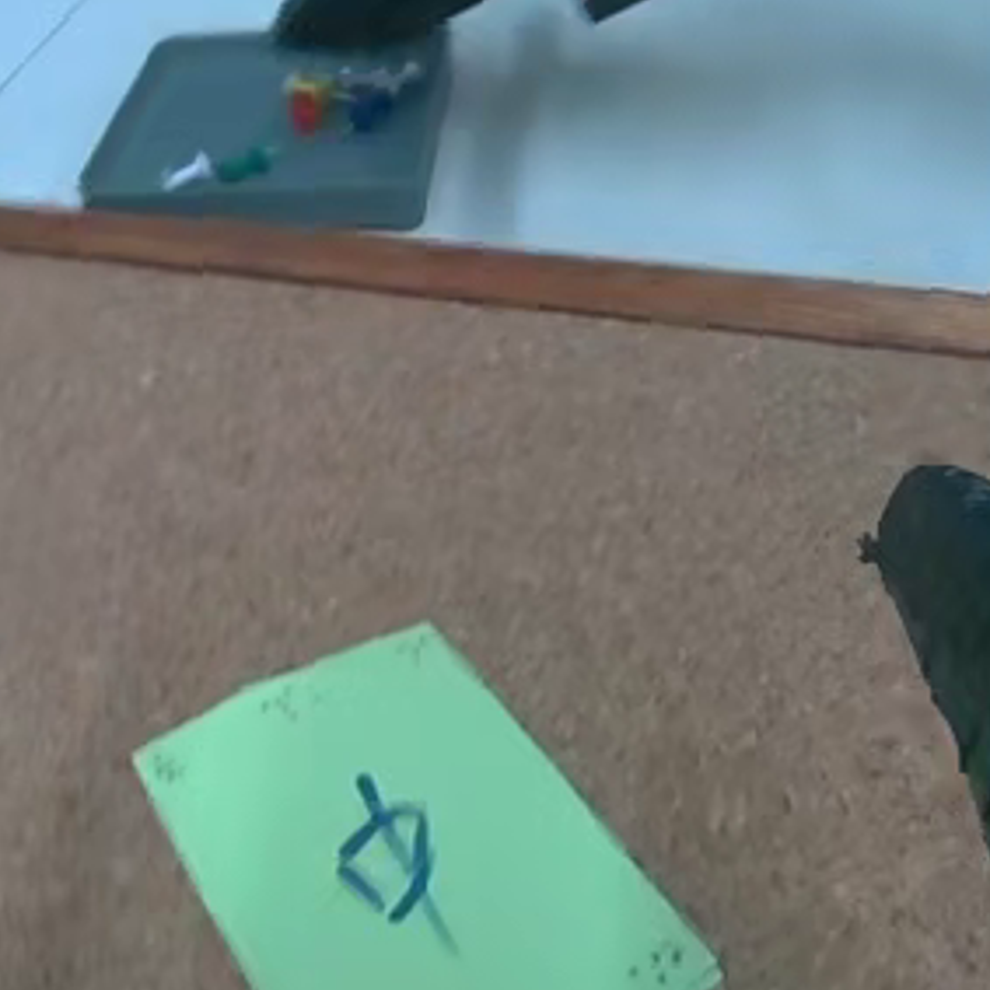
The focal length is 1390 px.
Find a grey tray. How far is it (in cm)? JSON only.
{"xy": [211, 92], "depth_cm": 39.9}
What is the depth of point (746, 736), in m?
0.201
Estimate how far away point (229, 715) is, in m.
0.216
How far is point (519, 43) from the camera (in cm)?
40.7
